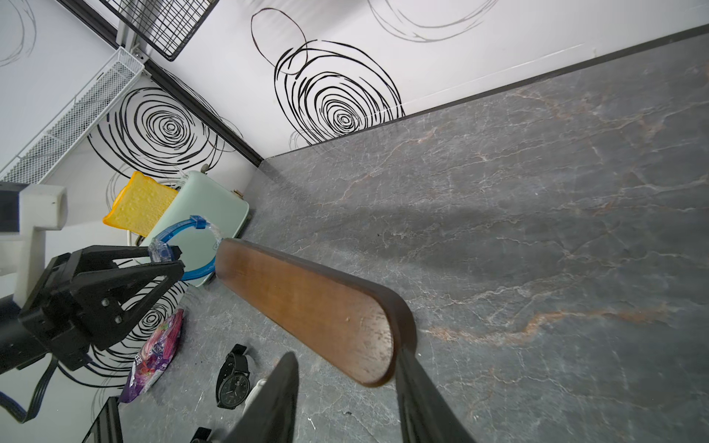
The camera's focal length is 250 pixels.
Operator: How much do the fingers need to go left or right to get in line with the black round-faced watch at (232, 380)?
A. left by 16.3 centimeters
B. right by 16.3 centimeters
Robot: A.
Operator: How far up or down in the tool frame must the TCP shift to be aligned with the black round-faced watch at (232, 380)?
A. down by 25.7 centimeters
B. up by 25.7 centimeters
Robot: A.
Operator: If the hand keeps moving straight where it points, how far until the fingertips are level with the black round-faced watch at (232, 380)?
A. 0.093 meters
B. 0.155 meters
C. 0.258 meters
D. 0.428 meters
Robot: B.
